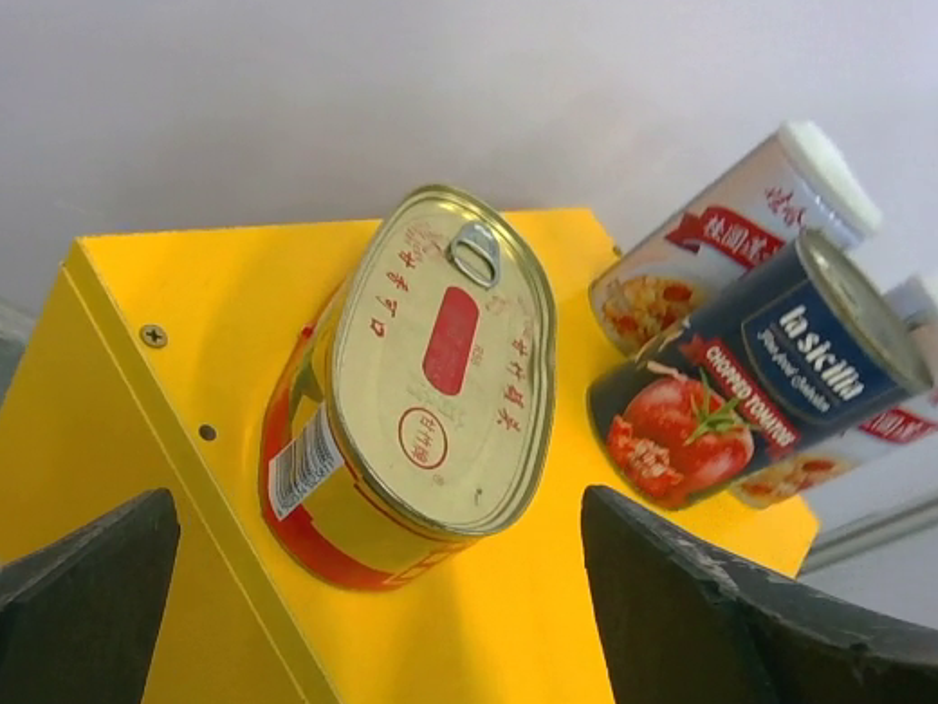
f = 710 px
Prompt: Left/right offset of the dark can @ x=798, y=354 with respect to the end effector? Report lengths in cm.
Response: 15.0 right

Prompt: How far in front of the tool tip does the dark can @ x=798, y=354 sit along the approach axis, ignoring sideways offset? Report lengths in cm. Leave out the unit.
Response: 9.2

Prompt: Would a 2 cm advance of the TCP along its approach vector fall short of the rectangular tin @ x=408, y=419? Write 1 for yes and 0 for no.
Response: 1

